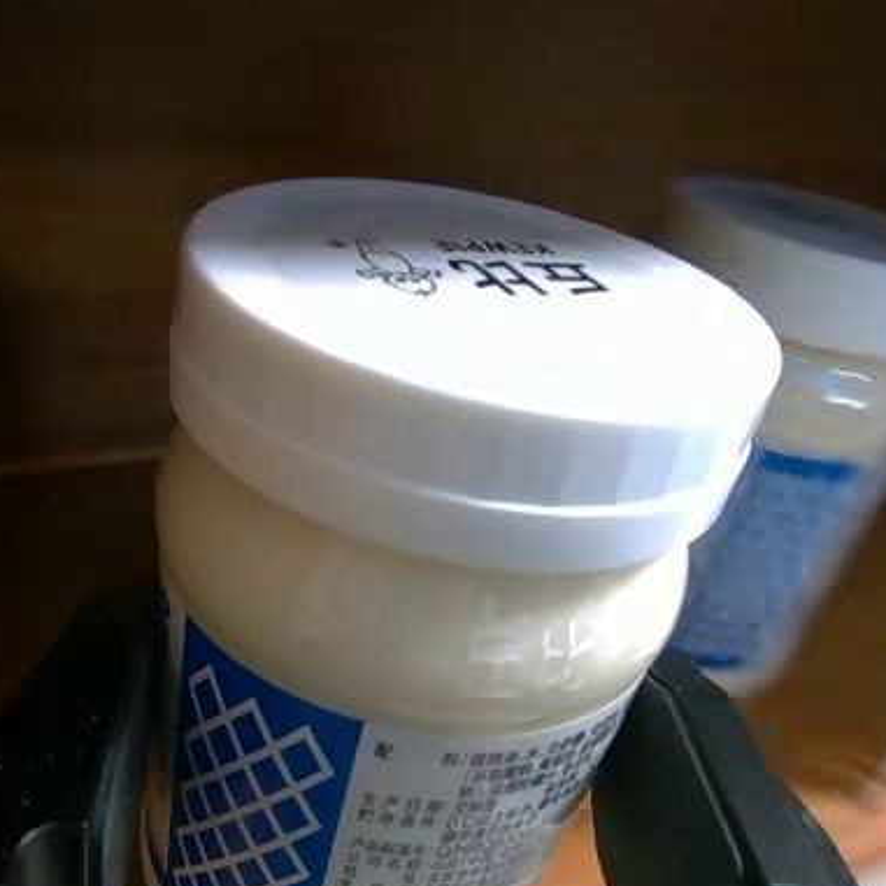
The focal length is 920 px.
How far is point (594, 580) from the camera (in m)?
0.070
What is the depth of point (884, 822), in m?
0.167
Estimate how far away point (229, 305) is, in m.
0.066
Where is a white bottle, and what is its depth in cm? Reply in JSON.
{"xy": [466, 410], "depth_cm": 6.0}
